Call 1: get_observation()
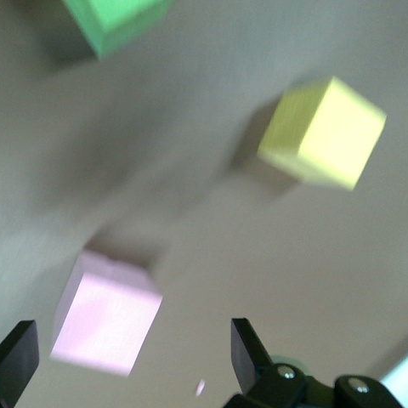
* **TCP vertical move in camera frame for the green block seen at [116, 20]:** up
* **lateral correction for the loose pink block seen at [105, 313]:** left
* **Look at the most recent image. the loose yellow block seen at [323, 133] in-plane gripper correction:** 14.0 centimeters right / 10.4 centimeters up
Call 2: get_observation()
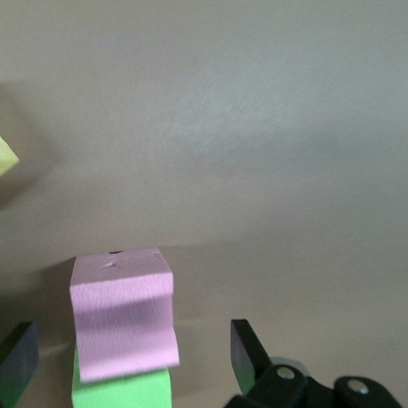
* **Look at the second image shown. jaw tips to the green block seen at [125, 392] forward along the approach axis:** 2.7 centimeters
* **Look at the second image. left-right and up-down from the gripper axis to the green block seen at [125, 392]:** 0.8 centimeters left / 5.7 centimeters down
